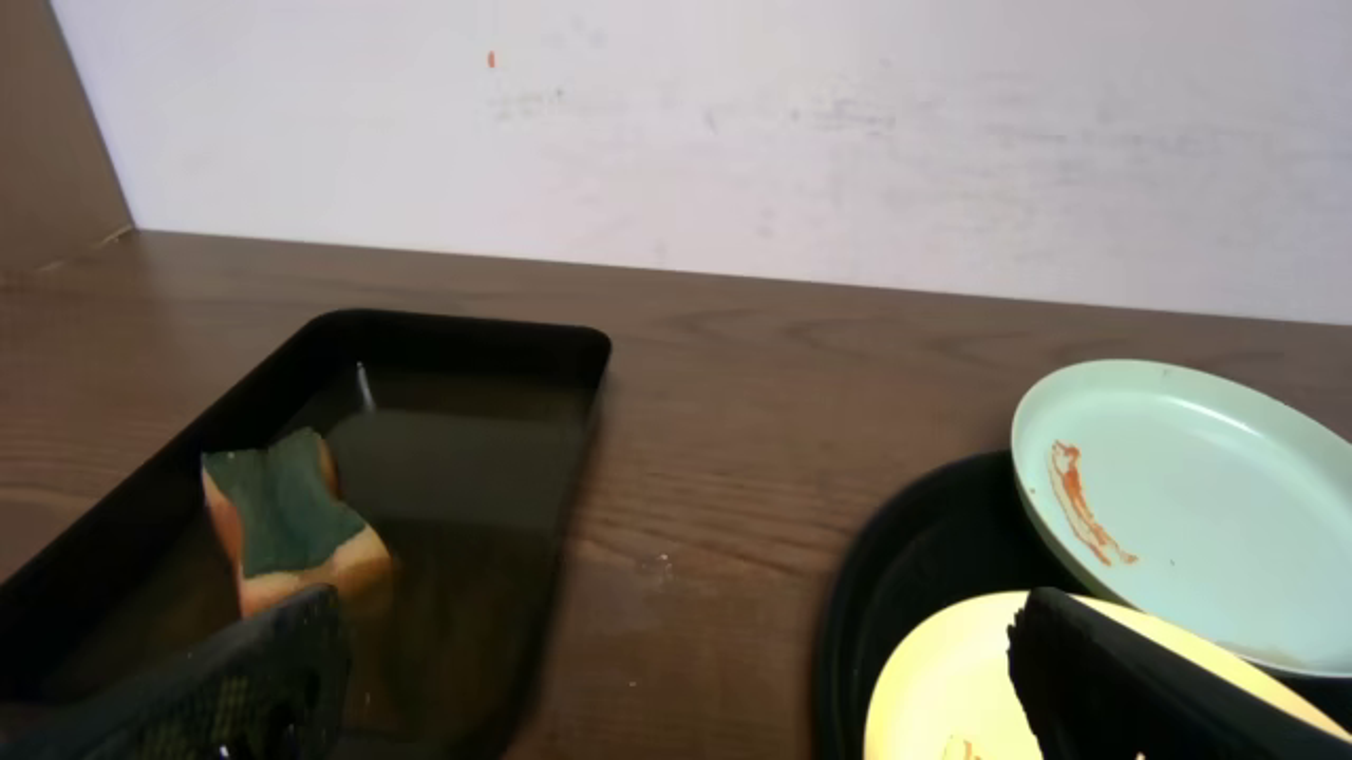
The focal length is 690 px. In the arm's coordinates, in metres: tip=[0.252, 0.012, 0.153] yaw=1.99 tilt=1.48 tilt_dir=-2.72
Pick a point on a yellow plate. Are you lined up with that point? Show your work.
Yellow plate: at (953, 676)
Going straight down, the gripper lands: below the picture
Error right in the picture ≈ 0.118 m
Error up in the picture ≈ 0.105 m
Picture right, in the arm's axes = (cos(yaw), sin(yaw)) = (cos(1.99), sin(1.99)) = (-0.407, 0.913)
Picture up, in the arm's axes = (-sin(yaw), cos(yaw)) = (-0.913, -0.407)
Move = error right × picture right + error up × picture up = 0.118 × (-0.407, 0.913) + 0.105 × (-0.913, -0.407) = (-0.144, 0.065) m
Target = tip + move = (0.252, 0.012) + (-0.144, 0.065) = (0.108, 0.077) m
Distance to move = √((-0.144)² + 0.065²) = 0.158 m
Lined up (within 0.02 m)? 0.158 ≥ 0.02, so no
